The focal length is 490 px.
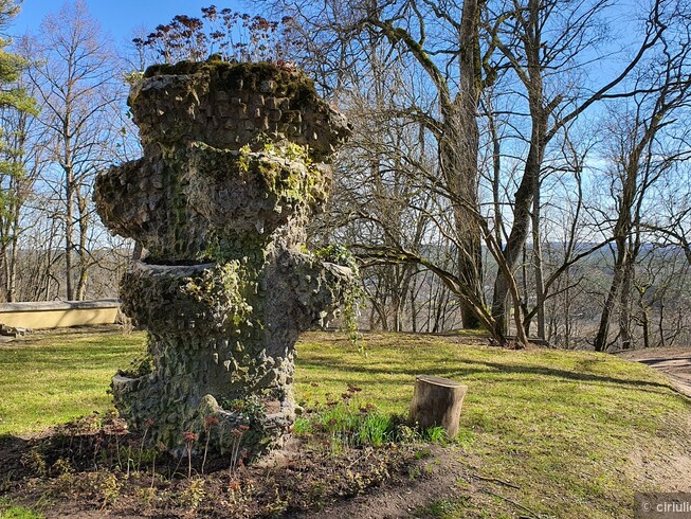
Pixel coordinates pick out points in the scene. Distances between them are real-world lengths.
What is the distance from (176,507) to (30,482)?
103 centimetres

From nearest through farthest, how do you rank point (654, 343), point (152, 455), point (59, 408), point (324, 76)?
point (152, 455), point (59, 408), point (324, 76), point (654, 343)

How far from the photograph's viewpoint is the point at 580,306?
22.3 meters

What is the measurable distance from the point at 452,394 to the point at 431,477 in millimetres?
913

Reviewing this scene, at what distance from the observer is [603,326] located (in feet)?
54.1

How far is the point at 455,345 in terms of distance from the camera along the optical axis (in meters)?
10.1

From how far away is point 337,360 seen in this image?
27.8 ft

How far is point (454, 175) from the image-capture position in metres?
9.16

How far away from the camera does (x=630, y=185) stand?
38.2 feet

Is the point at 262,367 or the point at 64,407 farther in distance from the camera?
the point at 64,407

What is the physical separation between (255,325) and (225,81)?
1638 mm

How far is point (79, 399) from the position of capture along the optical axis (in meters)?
5.37

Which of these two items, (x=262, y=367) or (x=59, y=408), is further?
(x=59, y=408)

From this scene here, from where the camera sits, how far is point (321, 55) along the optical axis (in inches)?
423

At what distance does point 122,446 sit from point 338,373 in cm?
430

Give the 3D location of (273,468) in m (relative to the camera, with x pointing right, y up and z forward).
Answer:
(-0.49, -1.40, 3.30)

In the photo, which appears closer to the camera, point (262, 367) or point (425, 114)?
point (262, 367)

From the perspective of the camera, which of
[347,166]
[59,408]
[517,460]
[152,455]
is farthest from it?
[347,166]

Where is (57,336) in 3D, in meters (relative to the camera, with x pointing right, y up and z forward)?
(-6.73, -1.79, 11.15)

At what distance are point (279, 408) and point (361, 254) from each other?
6.73m

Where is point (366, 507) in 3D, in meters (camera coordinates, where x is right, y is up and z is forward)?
(0.12, -1.47, 2.94)

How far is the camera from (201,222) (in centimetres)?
327

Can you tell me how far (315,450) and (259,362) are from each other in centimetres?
89
